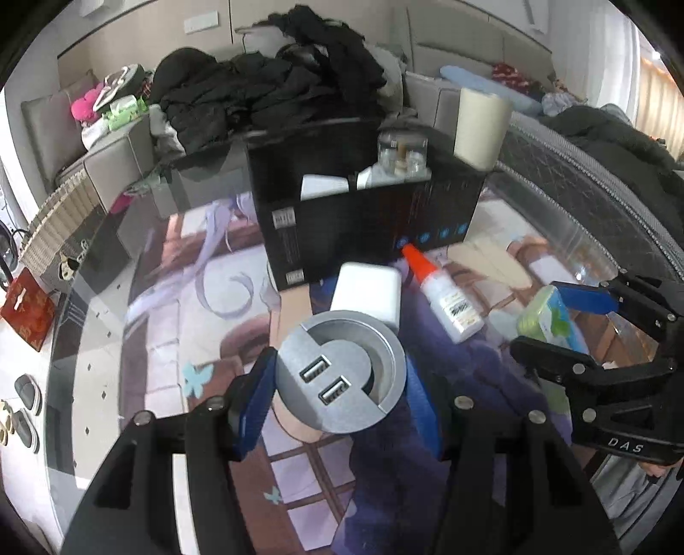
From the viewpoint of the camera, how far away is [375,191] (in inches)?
6.15

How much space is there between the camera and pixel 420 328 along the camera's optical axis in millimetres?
172

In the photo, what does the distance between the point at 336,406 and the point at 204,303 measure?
0.461 feet

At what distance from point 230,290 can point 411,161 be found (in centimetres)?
18.9

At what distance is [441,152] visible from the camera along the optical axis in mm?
209

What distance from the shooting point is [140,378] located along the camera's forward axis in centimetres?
14.2

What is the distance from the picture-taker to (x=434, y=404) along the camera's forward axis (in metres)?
0.077

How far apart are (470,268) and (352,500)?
0.645 feet

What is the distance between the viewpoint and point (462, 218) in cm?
20.4

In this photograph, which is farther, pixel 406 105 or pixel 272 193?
pixel 406 105

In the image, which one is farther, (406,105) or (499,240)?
(406,105)

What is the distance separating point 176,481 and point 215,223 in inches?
9.53

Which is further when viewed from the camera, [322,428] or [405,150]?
[405,150]

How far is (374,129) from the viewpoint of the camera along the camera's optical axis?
0.769 feet

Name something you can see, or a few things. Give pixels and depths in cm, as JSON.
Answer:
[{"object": "white charger block", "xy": [368, 293], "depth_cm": 15.9}, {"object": "black organizer box", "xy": [368, 231], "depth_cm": 17.9}, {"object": "cream cup", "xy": [481, 126], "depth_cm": 28.1}, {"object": "round grey USB hub", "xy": [340, 372], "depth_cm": 10.8}, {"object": "glue bottle", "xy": [445, 295], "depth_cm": 16.7}, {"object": "picture mat", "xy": [180, 308], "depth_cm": 18.3}]

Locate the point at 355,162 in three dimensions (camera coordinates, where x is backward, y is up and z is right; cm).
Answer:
(-25.6, 12.8, 1.6)

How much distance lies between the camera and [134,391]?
0.441ft

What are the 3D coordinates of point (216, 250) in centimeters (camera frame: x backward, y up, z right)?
(-22.5, 3.1, -11.6)
